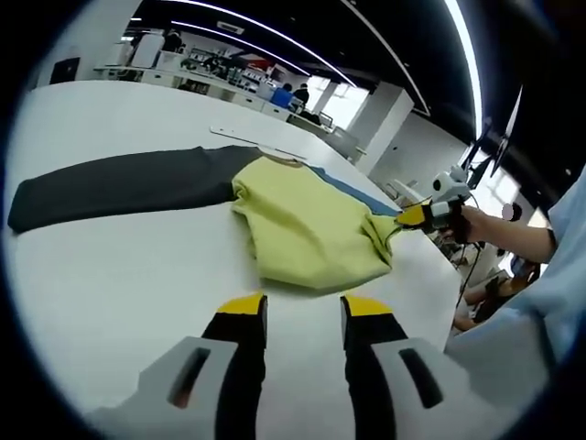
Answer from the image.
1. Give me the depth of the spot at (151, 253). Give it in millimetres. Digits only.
114
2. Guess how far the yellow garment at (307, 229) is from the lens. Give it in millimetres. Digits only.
206
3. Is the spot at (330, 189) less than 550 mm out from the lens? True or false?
true
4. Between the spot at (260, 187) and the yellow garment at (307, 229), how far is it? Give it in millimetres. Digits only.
90
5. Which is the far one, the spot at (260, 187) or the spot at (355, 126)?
spot at (355, 126)
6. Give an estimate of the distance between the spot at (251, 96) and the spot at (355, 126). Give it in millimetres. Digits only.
3066
